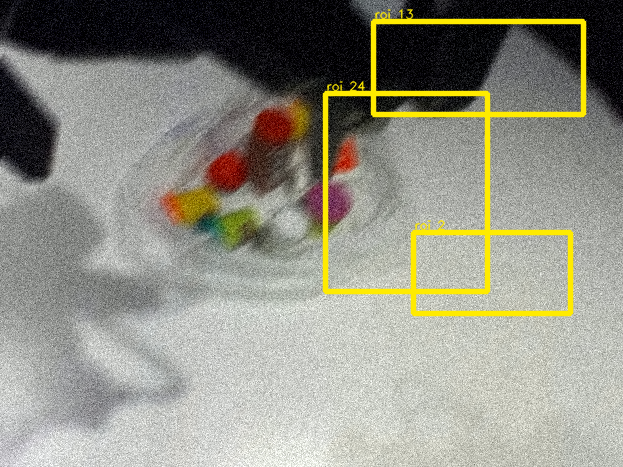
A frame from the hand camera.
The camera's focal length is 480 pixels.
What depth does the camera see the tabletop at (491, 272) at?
Roughly 62.0 centimeters

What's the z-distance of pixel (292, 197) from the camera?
Roughly 58.0 centimeters

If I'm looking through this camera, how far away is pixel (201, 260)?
Roughly 50.9 centimeters

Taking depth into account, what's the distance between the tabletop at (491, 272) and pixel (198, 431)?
Roughly 39.9 centimeters

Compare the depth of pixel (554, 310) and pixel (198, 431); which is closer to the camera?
Pixel (198, 431)

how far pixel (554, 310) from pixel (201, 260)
Roughly 43.1 centimeters

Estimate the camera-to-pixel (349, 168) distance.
Roughly 60.4 centimeters

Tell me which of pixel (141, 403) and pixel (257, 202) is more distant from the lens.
Pixel (257, 202)

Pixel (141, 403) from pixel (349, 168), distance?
Roughly 36.1 centimeters

